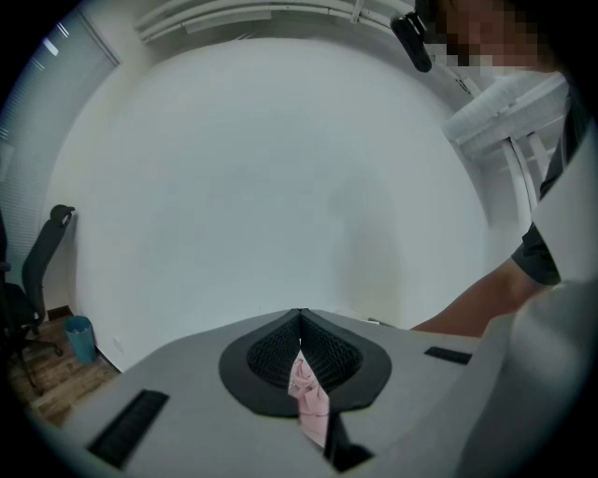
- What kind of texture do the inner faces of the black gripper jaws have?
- They have a grid-like, ribbed texture.
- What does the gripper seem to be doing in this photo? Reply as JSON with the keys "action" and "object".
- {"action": "holding or grasping", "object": "pink item"}
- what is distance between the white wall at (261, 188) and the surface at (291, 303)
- 29.8 cm.
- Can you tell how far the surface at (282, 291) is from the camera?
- 32.9 cm.
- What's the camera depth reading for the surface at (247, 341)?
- 6.1 cm.
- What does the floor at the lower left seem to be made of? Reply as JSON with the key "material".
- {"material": "wood or wood-look planks"}
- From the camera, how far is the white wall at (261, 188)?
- 33.4 cm.
